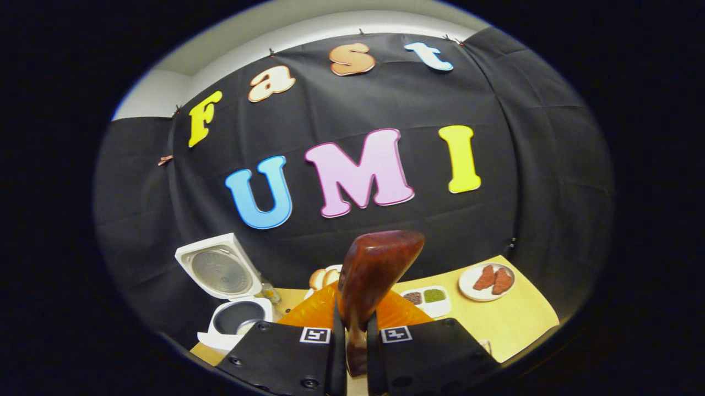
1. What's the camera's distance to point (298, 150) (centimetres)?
Approx. 60.3 cm
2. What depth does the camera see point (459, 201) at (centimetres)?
Approx. 62.9 cm
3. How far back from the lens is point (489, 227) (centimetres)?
Approx. 64.1 cm
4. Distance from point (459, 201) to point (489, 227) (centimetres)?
Approx. 25.4 cm
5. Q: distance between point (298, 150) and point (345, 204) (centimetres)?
Approx. 28.6 cm
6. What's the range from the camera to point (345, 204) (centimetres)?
Approx. 64.3 cm
